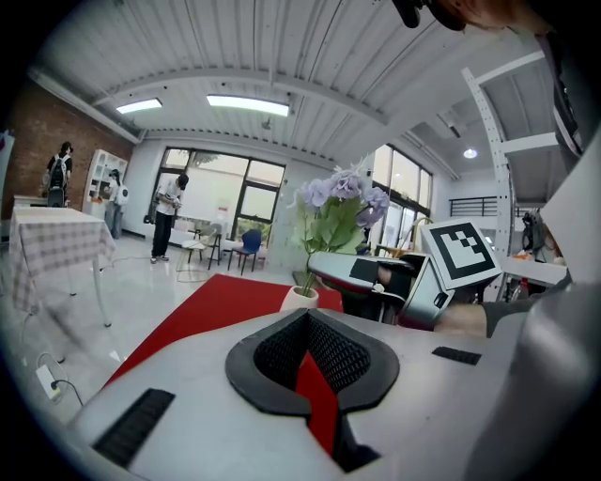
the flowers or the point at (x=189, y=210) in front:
The flowers.
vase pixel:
(x=301, y=297)
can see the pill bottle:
False.
